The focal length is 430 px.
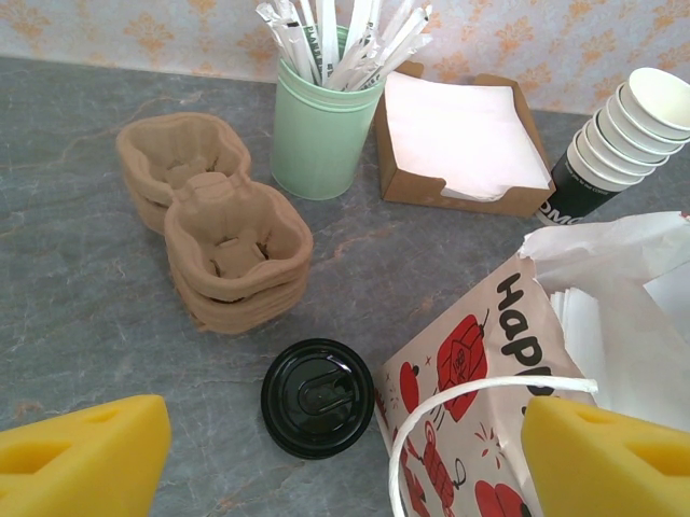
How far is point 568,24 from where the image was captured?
59.8 cm

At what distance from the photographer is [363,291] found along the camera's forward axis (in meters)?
0.459

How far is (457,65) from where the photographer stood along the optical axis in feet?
2.086

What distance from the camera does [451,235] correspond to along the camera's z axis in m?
0.522

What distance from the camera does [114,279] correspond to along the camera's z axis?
412mm

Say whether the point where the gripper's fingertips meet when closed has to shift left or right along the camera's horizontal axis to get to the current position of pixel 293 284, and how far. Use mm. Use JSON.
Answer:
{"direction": "left", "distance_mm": 39}

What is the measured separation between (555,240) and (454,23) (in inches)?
19.68

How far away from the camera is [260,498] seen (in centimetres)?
34.4

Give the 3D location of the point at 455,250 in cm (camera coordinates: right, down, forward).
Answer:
(14.0, -1.1, 51.2)

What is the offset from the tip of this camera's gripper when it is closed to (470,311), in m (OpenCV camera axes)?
(0.069, -0.007, 0.133)

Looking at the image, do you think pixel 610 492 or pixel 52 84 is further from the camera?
pixel 52 84

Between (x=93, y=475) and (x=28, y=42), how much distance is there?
66.9 centimetres

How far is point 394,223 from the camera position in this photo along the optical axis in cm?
51.4

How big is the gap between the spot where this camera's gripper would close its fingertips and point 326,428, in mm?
268

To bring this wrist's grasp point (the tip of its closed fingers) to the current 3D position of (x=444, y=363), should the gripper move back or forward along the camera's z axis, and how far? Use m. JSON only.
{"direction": "forward", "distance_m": 0.161}

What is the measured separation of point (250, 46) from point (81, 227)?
12.97 inches

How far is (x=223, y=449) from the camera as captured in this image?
0.357 meters

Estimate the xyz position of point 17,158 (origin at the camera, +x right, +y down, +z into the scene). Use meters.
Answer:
(-0.351, -0.110, 0.458)

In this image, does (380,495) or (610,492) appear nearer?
(610,492)

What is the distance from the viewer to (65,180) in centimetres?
45.6

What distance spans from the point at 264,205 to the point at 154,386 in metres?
0.186

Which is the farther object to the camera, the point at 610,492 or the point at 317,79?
the point at 317,79

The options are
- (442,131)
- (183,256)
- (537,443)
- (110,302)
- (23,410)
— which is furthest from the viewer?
(442,131)

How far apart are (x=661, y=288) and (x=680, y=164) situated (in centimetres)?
61.7

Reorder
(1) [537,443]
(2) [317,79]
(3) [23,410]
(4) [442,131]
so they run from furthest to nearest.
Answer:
(4) [442,131] → (2) [317,79] → (3) [23,410] → (1) [537,443]

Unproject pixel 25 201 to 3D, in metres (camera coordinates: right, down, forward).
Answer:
(-0.326, -0.060, 0.435)

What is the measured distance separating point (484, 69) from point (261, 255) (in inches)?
19.48
